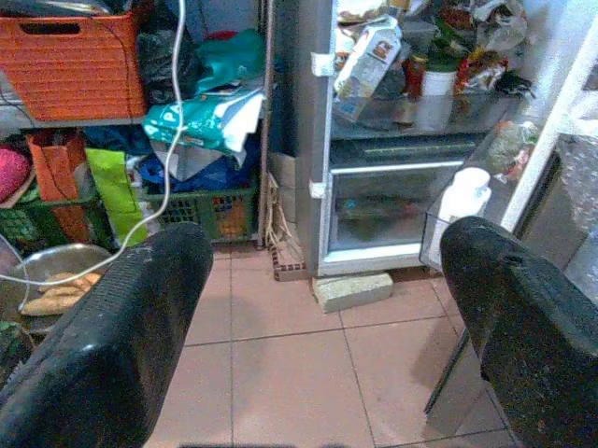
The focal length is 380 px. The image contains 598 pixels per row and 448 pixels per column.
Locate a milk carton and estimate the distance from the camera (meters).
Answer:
(366,59), 0.776 meters

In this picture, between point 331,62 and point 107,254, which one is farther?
point 107,254

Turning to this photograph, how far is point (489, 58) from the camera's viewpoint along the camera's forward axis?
0.835 metres

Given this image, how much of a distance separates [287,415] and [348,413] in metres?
0.128

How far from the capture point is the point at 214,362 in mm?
852

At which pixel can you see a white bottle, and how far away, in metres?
(464,192), 0.571 metres

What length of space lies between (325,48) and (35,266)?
86.7 cm

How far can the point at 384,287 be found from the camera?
97.0cm

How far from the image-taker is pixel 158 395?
7.2 cm

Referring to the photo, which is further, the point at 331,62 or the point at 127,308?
the point at 331,62

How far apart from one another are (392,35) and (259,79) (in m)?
0.323

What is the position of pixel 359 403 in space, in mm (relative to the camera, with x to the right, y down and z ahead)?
(117, 385, 796)

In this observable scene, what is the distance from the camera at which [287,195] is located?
3.454 ft

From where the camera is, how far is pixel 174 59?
676mm

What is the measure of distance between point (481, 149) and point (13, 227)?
1.055 meters

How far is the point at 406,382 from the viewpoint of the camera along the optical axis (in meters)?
0.831

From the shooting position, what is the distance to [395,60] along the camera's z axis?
80.2 cm

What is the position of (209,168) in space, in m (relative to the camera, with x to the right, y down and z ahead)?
(-0.237, -0.135, 0.956)

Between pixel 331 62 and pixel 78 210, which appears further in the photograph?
pixel 78 210
